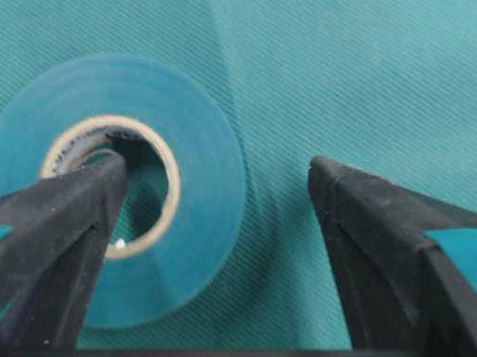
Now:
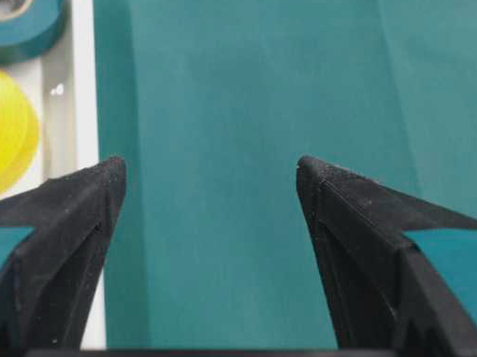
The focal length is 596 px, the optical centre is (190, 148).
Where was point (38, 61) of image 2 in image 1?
out of view
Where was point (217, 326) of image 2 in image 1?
out of view
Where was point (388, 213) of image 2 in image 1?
on the gripper
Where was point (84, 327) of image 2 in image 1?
moved
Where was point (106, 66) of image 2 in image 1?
out of view
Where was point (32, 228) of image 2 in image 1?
on the gripper
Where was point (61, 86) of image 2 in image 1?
out of view
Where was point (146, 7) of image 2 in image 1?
out of view
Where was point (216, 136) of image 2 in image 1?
out of view
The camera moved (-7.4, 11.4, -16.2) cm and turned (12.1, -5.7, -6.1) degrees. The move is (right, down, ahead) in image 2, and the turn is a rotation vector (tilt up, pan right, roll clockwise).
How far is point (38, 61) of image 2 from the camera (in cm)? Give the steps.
In image 1: out of view, so can't triangulate
Depth by eye ≈ 34.2 cm
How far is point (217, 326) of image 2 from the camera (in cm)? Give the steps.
In image 1: out of view, so can't triangulate
Depth by eye ≈ 27.8 cm
